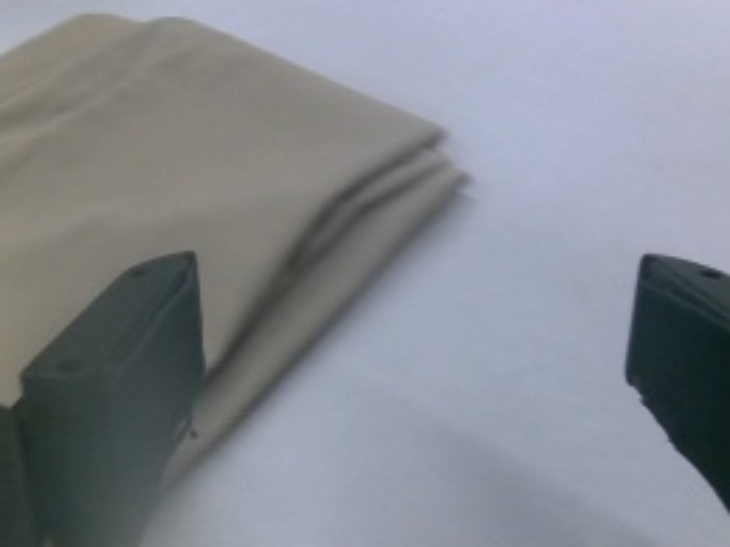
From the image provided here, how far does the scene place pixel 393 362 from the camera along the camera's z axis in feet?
0.53

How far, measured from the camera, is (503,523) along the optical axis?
133mm

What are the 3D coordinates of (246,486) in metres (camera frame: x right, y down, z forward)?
(-0.028, 0.049, 0.143)

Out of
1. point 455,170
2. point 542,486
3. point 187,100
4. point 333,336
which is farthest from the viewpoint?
point 187,100

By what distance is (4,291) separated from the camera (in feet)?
0.61

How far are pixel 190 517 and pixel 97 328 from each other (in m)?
0.08

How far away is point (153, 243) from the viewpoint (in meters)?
0.19

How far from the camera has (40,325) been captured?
17.8 cm

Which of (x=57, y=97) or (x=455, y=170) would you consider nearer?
(x=455, y=170)

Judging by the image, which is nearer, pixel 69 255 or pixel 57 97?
pixel 69 255

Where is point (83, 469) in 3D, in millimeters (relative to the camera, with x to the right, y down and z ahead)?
(-30, 21, 64)

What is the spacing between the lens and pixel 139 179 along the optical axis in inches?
8.44

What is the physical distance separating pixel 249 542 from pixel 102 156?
6.04 inches

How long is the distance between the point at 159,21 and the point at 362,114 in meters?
0.13

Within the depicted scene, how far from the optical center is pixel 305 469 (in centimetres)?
14.5

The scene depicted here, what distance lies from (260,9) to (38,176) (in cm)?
12.9

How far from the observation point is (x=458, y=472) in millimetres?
141

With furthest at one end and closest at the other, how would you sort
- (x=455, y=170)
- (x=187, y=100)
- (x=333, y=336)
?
(x=187, y=100), (x=455, y=170), (x=333, y=336)

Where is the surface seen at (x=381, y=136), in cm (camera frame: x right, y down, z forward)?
(0.6, -4.9, 21.6)

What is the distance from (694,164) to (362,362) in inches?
4.90

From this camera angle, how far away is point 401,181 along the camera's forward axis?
201mm

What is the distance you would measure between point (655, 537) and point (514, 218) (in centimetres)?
9.3
